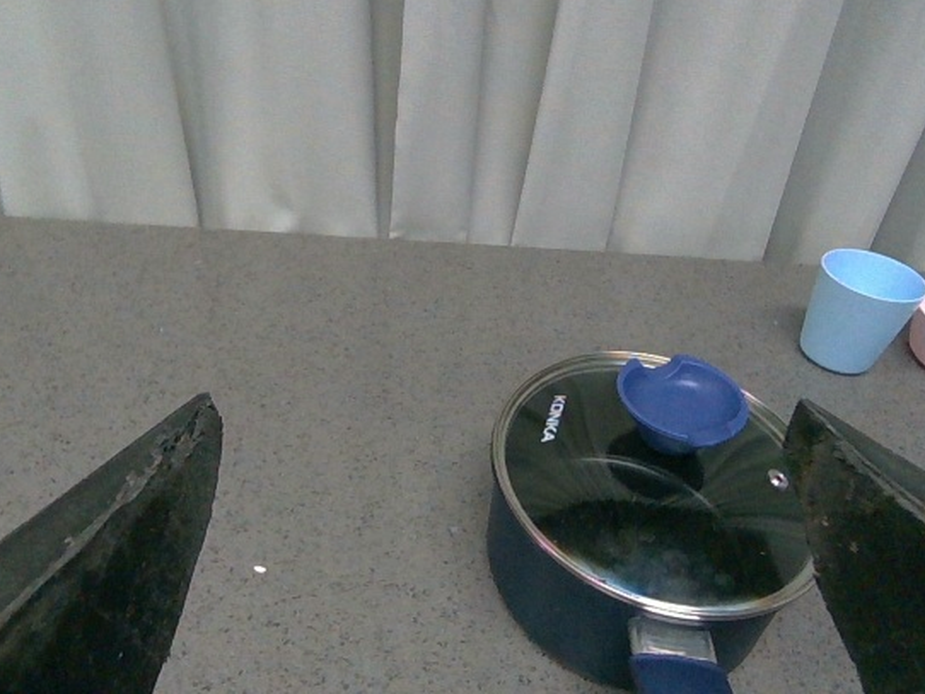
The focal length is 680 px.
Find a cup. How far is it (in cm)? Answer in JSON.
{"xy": [837, 331], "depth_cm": 54.7}
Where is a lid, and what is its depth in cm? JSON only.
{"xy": [693, 536], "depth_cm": 31.5}
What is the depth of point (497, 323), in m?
0.594
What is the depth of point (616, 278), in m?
0.669
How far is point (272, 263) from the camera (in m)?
0.648
